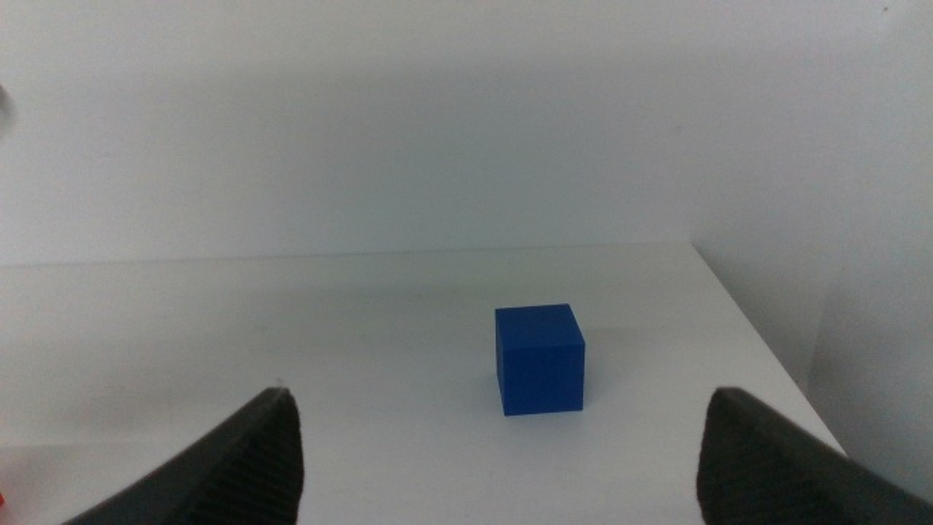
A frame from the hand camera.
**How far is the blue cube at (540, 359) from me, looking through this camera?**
Its depth is about 39.5cm.

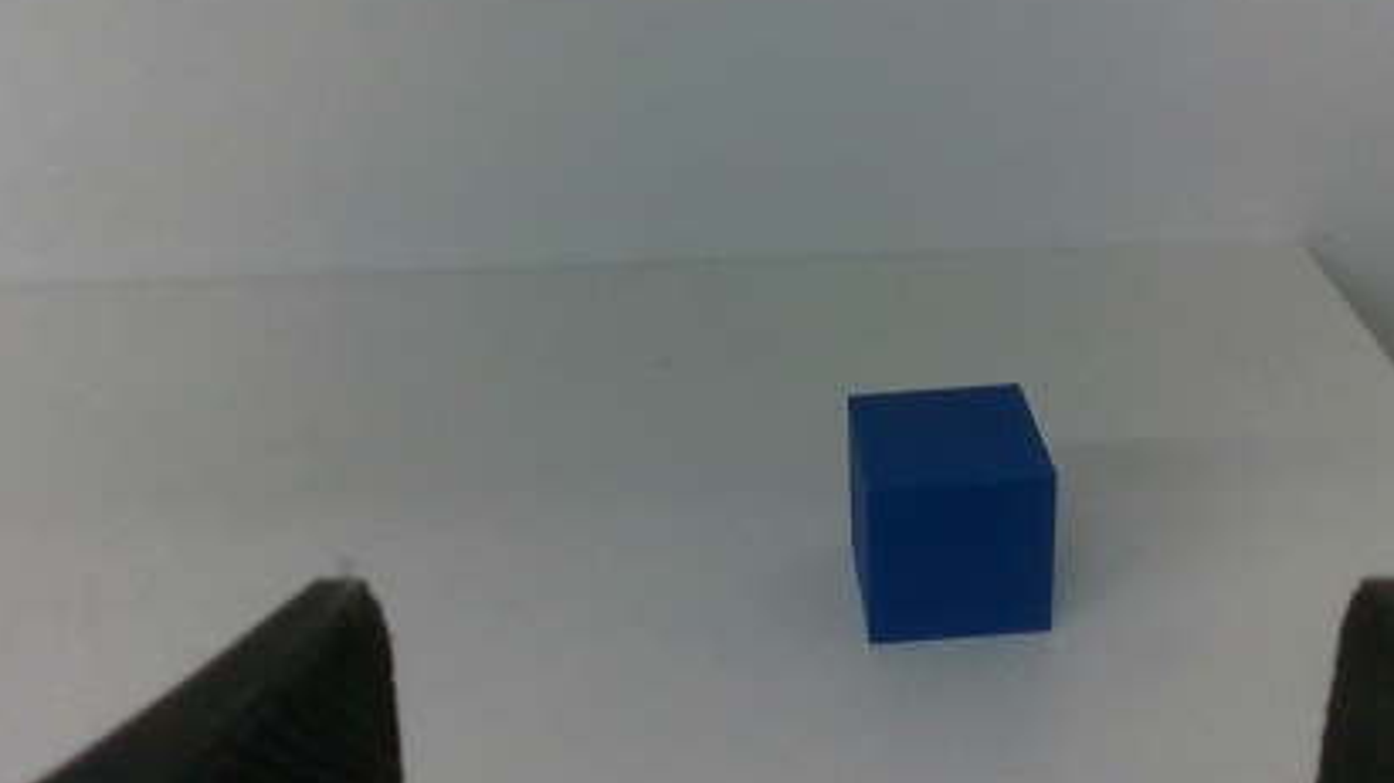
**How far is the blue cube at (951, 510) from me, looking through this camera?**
Its depth is about 39.3cm.

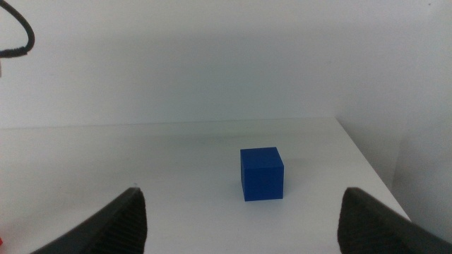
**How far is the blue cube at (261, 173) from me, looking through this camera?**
Its depth is about 39.5cm.

